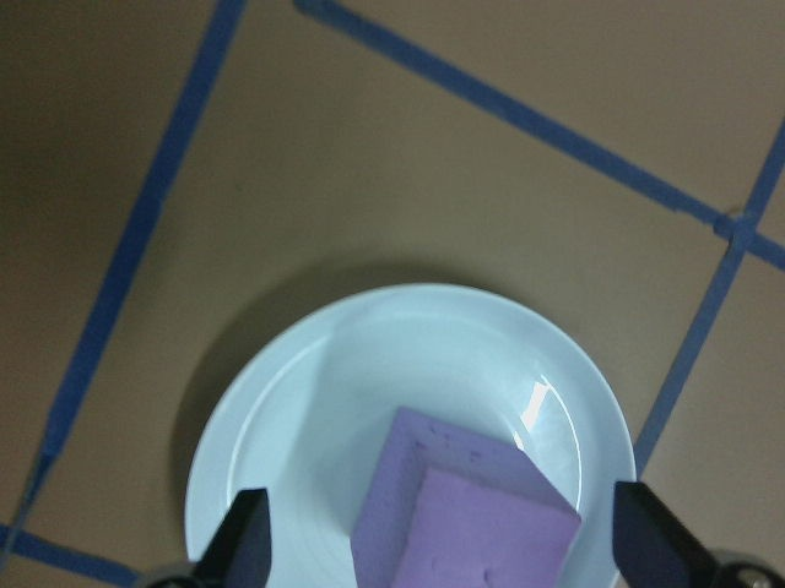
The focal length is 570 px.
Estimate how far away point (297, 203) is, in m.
0.23
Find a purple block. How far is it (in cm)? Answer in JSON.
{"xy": [471, 513], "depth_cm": 18.5}
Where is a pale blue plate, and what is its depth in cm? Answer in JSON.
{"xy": [282, 403], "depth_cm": 23.3}
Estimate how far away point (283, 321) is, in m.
0.23
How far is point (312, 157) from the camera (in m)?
0.23
